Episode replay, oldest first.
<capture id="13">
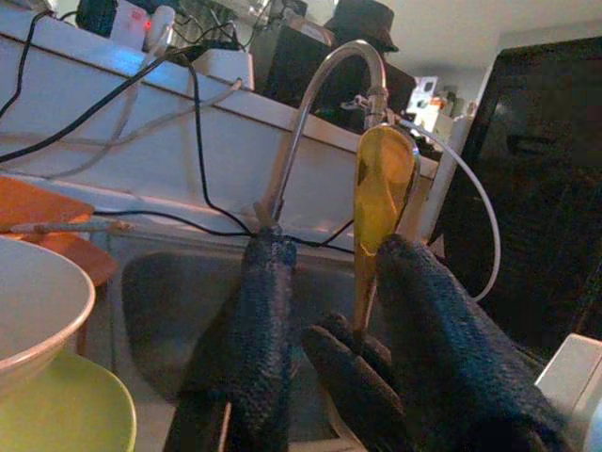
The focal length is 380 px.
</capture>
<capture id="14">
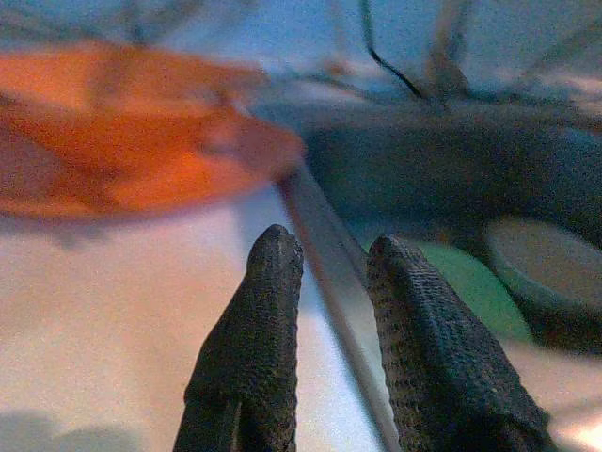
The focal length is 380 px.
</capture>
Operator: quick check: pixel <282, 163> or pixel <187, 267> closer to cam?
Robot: Pixel <187, 267>, it seems.
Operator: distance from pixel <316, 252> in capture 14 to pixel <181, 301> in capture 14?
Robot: Estimated: 8.0 centimeters.
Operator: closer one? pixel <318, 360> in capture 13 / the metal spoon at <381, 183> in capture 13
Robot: The metal spoon at <381, 183> in capture 13, I think.
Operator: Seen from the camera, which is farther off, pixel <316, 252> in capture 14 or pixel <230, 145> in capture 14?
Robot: Probably pixel <230, 145> in capture 14.
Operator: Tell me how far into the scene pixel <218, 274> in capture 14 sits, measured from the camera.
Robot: 20.3 centimeters, roughly.
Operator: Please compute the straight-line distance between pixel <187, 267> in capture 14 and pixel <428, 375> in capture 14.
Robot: I get 16.6 centimeters.
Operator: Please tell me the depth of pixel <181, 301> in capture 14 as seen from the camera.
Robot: That's 18.4 centimeters.
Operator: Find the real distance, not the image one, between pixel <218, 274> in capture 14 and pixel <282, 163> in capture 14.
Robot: I get 12.4 centimeters.
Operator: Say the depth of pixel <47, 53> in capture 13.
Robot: Roughly 48.5 centimeters from the viewpoint.
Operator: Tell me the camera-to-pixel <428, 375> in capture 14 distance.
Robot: Depth: 6.0 centimeters.
